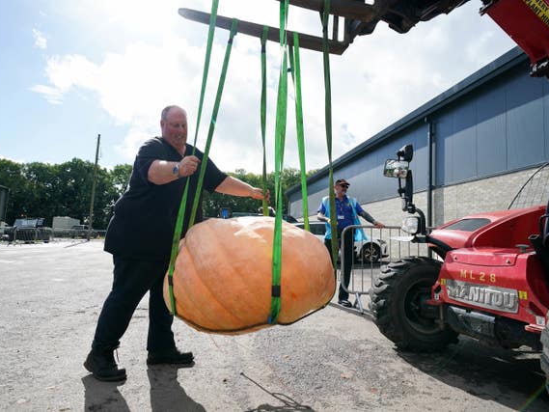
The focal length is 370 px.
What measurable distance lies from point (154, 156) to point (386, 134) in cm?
1619

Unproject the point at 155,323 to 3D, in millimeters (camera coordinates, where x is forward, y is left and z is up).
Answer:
(3045, 998, -987)

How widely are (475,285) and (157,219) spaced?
97.6 inches

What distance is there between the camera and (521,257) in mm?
2609

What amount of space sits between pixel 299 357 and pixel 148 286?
4.95ft

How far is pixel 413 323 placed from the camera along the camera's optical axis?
3590 mm

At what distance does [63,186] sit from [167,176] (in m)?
74.6

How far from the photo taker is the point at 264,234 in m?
1.56

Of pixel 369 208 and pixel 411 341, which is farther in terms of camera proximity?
pixel 369 208

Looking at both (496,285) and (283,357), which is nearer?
(496,285)

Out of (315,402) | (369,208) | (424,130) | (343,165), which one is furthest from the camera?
(343,165)

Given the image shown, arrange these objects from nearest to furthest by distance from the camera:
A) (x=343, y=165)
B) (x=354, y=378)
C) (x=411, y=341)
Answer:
(x=354, y=378) → (x=411, y=341) → (x=343, y=165)

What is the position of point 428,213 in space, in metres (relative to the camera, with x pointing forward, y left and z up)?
(13.73, -5.69, -0.28)

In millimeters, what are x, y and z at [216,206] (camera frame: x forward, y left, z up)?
(63653, 10150, -166)

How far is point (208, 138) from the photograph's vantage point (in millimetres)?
1740

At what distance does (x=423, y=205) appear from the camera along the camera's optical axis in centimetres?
1437

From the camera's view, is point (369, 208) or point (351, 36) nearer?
point (351, 36)

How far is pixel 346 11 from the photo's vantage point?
2.25 metres

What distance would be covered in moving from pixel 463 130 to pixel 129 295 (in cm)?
1237

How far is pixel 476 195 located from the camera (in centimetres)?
1143

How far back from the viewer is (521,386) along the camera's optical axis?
111 inches

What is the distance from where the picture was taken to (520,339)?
252cm

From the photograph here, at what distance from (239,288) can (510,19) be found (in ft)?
11.0
